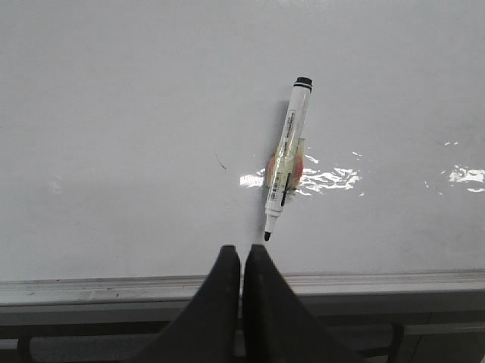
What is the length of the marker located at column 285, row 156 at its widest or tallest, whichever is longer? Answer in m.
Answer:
About 0.139 m.
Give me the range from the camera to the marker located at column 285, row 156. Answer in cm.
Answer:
Approximately 30.4 cm.
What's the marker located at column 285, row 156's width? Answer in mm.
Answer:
About 16 mm, judging by the image.
